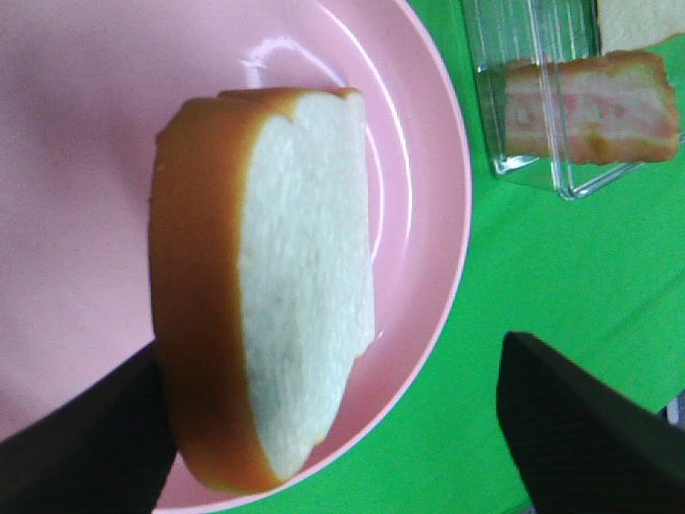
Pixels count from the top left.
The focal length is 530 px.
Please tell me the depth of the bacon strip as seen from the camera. Around 20.4 centimeters.
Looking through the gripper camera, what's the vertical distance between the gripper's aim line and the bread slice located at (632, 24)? Roughly 7.6 centimeters up.
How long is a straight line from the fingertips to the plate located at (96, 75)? Estimated at 12.5 centimeters.
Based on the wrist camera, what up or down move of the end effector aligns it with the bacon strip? 4.9 centimeters up in the wrist view.
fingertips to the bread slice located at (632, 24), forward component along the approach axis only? That'd be 20.8 centimeters.
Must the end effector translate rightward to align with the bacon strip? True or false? True
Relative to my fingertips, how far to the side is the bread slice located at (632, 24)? 16.2 centimeters right, roughly.
